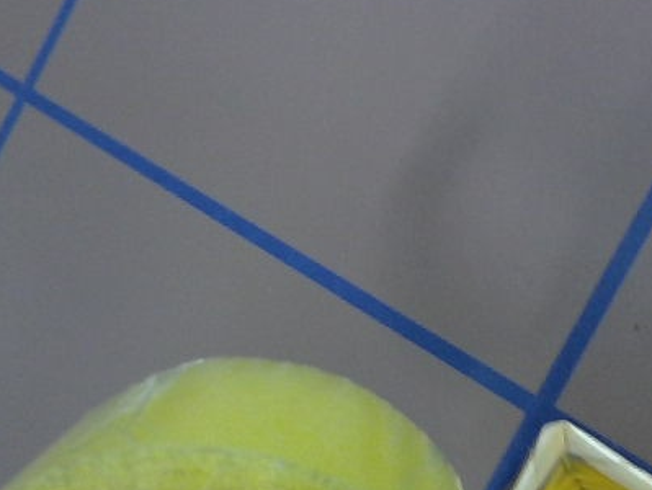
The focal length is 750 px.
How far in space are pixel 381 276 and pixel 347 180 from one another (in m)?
0.06

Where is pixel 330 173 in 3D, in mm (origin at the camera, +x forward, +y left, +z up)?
(421, -3, 39)

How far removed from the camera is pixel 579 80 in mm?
374

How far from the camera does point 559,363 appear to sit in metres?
0.36

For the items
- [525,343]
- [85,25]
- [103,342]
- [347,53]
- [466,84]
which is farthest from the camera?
[85,25]

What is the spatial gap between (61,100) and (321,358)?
0.812 ft

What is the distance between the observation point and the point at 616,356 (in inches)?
13.64

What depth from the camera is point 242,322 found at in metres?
0.43

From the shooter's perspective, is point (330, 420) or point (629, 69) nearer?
point (330, 420)

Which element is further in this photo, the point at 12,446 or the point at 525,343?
the point at 12,446

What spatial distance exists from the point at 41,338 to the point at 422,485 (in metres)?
0.41

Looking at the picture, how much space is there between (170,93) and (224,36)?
0.157ft

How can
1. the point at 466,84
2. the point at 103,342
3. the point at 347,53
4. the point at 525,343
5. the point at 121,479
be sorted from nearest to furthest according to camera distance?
the point at 121,479 → the point at 525,343 → the point at 466,84 → the point at 347,53 → the point at 103,342

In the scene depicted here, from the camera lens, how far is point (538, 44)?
0.39 m

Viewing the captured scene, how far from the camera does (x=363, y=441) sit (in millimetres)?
115

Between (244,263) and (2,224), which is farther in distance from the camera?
(2,224)

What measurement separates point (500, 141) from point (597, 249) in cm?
7.5

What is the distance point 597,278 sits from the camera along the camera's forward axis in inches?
14.00

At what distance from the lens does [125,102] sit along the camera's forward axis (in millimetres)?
483

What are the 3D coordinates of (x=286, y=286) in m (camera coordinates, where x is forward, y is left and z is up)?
(0.421, 0.021, -0.023)

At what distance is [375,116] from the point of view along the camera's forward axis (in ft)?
1.36

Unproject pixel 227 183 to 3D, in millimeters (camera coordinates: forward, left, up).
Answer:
(445, 56, 35)

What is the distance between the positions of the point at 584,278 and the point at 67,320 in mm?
307
